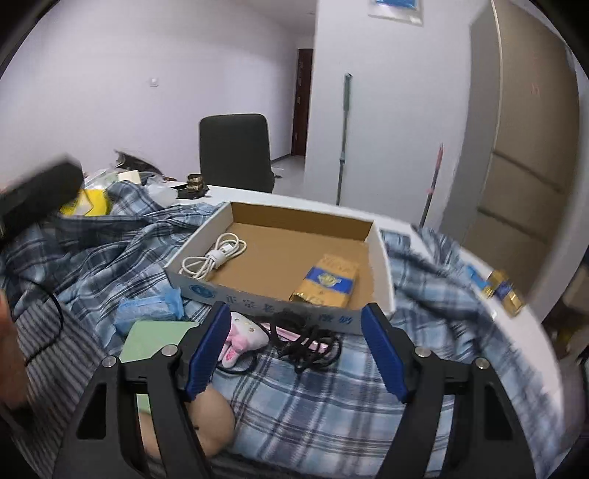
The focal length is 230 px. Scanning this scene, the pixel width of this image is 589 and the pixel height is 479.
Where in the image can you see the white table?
(295, 205)

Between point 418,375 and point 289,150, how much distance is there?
4.441 meters

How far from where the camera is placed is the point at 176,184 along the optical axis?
0.566 m

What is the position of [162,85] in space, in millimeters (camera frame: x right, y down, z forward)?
(-1109, -1352, 1303)

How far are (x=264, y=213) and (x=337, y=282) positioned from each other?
6.92 inches

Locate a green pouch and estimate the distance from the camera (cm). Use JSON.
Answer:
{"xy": [153, 340], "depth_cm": 15.3}

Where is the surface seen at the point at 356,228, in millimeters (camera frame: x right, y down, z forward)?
(99, -27, 346)

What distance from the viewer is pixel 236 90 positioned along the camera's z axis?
2.186 metres

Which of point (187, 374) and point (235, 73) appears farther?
point (235, 73)

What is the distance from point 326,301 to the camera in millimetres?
227

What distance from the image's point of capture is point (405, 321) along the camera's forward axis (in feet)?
0.741

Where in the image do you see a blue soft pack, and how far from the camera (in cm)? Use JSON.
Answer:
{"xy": [150, 307], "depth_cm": 18.6}

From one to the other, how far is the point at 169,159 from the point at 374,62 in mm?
1811

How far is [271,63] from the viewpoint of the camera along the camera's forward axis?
2565 millimetres

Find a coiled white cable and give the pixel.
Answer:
[217,255]

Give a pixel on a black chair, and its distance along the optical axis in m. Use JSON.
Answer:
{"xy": [235, 151], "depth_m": 1.042}

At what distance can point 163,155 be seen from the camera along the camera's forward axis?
5.424 ft

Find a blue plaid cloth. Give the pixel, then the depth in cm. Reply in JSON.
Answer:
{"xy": [331, 397], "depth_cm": 15.9}

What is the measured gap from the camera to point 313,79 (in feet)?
3.644

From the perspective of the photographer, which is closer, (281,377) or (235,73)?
(281,377)

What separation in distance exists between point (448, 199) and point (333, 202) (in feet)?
2.514

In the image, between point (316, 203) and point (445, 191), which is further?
point (445, 191)

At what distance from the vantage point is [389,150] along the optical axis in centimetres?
116.7
